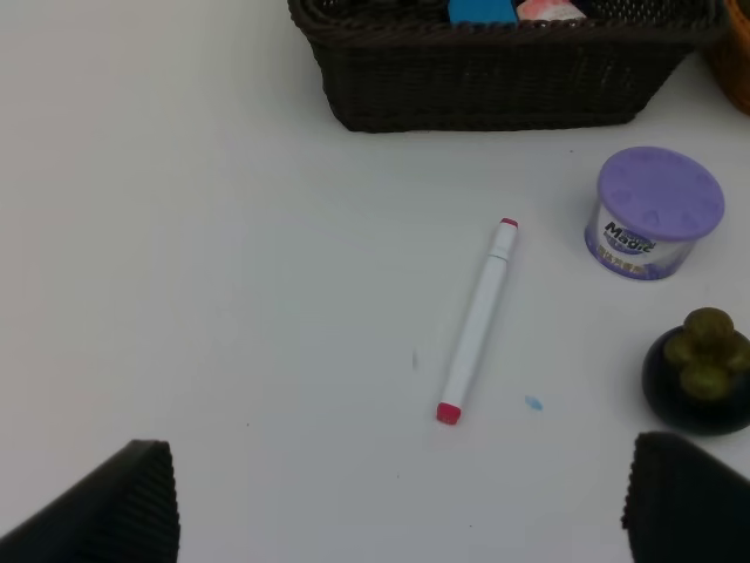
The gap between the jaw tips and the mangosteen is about 30 centimetres.
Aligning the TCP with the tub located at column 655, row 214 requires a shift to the right.
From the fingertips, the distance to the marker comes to 32 centimetres.
